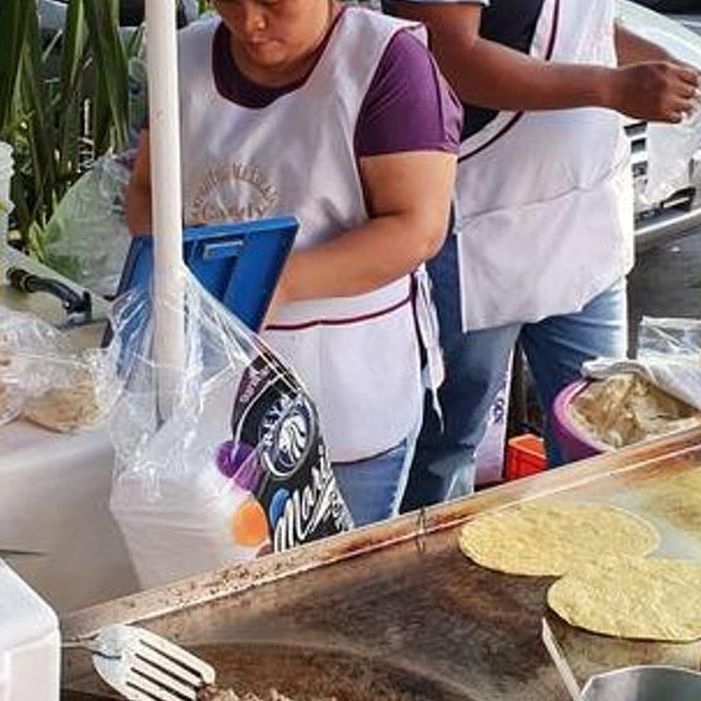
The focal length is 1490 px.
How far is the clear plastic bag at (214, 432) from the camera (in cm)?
164.2
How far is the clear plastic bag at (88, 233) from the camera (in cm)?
248.2
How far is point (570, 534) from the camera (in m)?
1.69
